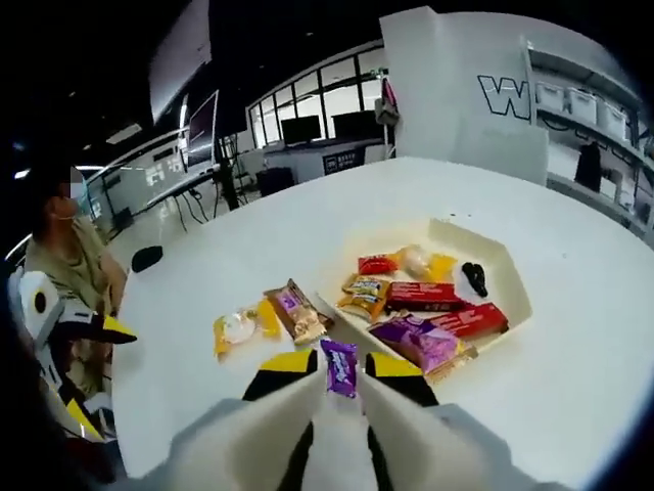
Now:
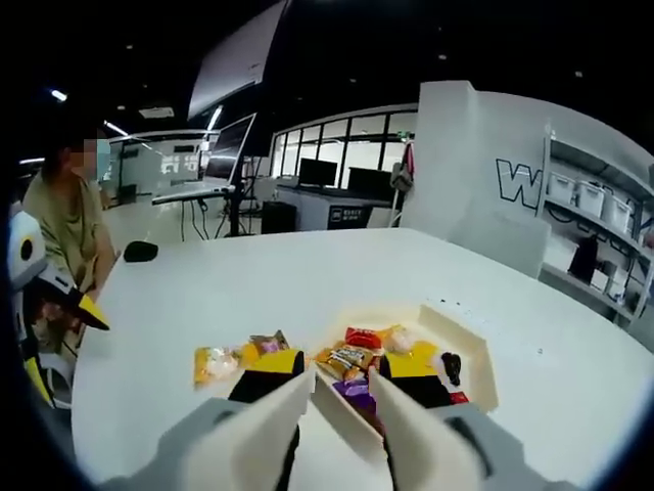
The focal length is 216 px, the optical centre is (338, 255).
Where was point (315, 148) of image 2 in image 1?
[292, 108]
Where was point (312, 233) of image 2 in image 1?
[308, 183]
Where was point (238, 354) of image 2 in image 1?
[253, 313]
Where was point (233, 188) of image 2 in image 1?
[218, 166]
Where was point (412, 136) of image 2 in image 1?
[386, 71]
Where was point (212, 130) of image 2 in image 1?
[184, 127]
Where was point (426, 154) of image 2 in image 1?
[405, 86]
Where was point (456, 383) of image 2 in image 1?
[483, 293]
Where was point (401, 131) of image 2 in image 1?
[373, 69]
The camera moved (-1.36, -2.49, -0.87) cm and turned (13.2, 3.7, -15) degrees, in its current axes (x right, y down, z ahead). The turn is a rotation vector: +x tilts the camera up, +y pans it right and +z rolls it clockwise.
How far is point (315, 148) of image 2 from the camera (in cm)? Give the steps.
Match in image 1: (292, 108)
Lens distortion: too large to triangulate
Depth ≈ 438.3 cm
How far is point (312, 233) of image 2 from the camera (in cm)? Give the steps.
Match in image 1: (308, 183)
Lens distortion: small
With the camera's turn undone = (308, 183) rotated by (-13.2, -3.7, 15) degrees = (308, 228)
Disparity in y = 228 - 233 = -5 px, too small to triangulate
Depth ≈ 68.6 cm
